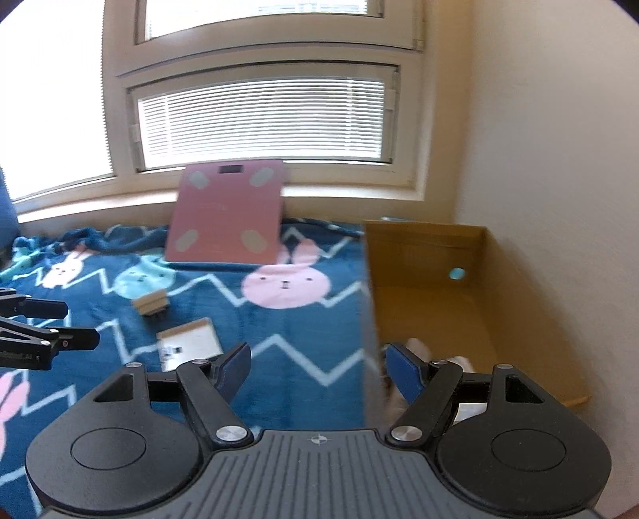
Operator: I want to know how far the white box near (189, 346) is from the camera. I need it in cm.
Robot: 40.5 centimeters
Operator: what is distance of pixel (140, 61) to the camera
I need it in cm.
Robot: 51.2 centimeters
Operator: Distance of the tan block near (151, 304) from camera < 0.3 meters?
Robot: no
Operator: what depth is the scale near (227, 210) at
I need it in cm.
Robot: 62.3 centimeters
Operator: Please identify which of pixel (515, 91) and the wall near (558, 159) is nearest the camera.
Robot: the wall near (558, 159)
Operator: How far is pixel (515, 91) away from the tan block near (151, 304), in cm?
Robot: 68.7 centimeters
